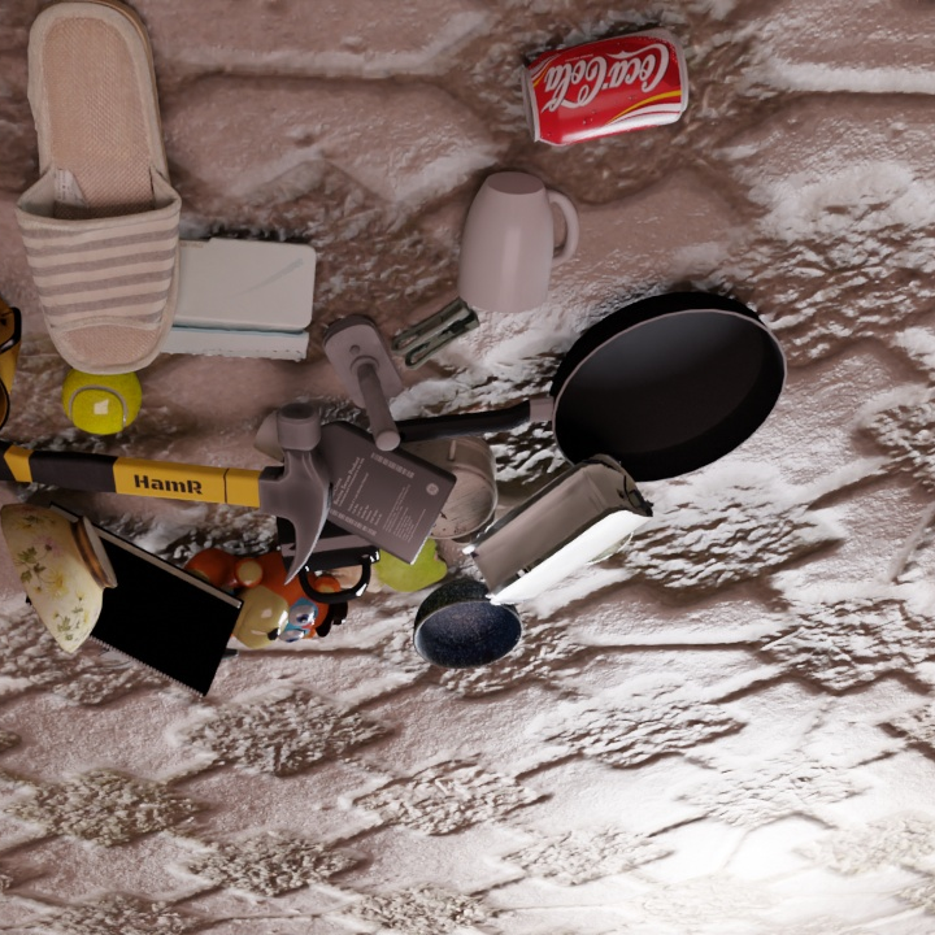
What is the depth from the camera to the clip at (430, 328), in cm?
99.8
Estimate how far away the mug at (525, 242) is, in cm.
91.3
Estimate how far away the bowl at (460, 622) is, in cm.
123.9
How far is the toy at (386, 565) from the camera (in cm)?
118.5
